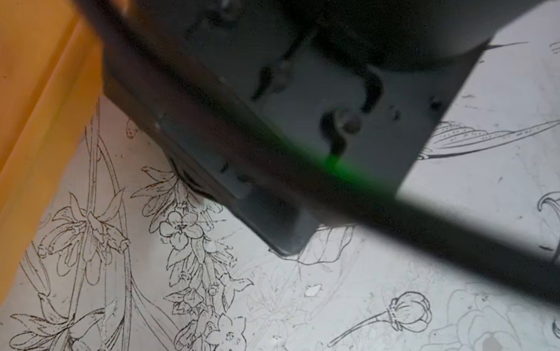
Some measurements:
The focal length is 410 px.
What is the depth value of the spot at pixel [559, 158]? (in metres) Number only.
0.263

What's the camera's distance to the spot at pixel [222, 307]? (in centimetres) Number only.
19.6

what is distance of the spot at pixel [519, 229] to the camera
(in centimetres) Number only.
24.3

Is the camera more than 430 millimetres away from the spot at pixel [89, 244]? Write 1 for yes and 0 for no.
0

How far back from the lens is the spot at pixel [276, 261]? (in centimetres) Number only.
21.0

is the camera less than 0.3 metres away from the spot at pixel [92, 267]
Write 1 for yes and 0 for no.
1

